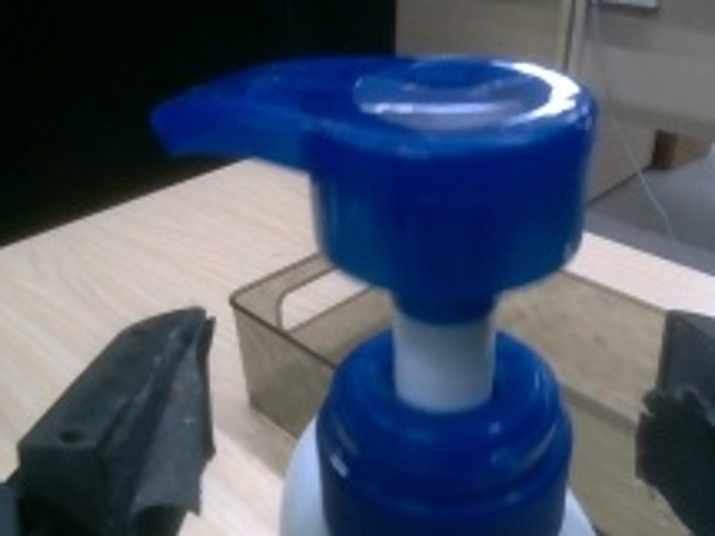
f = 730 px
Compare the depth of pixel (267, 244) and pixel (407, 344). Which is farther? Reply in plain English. Pixel (267, 244) is further away.
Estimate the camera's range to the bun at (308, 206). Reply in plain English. I can't spot any bun.
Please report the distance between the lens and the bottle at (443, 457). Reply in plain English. I'd estimate 8.9 cm.
